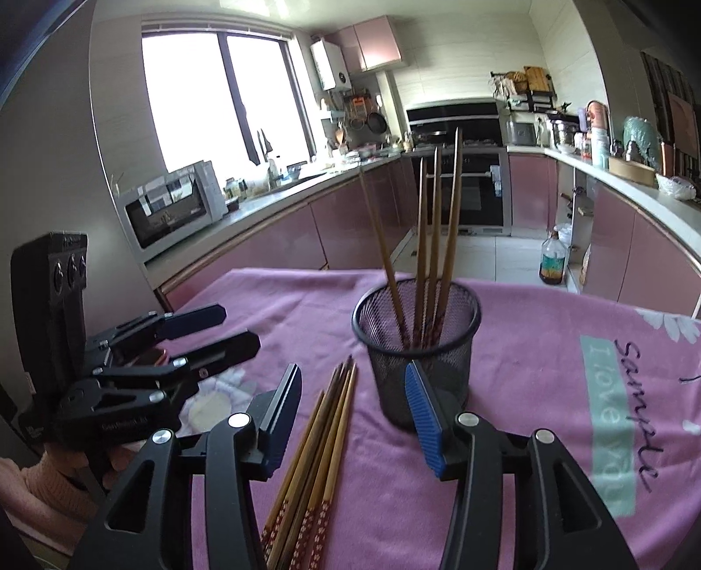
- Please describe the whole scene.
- A table with a pinkish-purple cloth stands in a kitchen, holding a black mesh cup with chopsticks in it and more chopsticks lying beside it. Black gripper parts reach in from the bottom and the left. Behind the table are pink cabinets, a microwave, an oven and a bright window.
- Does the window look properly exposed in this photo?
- No, the window is so bright that it is washed out to white.
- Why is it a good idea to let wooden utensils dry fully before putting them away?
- Wood that stays damp can grow mould or start to crack and warp.
- Say which is nearer to the lens: the point at x=267, y=174 or the pink cloth at x=548, y=360.
- The pink cloth at x=548, y=360.
- Determine the distance from the point at x=505, y=167 to the pink cloth at x=548, y=360.
- ~2.08 m.
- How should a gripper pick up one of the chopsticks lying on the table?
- Close the jaws gently across the middle of a single chopstick, keeping clear of the ones beside it.
